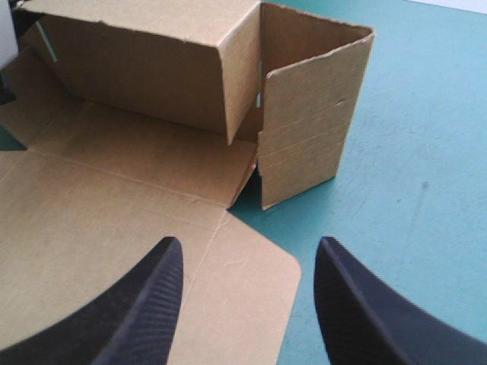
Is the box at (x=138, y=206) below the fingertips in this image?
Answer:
no
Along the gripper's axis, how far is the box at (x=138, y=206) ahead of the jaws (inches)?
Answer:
10.9
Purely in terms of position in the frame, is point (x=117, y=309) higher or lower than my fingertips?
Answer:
lower
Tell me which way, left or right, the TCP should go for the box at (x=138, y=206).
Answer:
left
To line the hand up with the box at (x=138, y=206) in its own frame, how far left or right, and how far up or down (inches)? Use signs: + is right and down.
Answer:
-4.7, 4.8
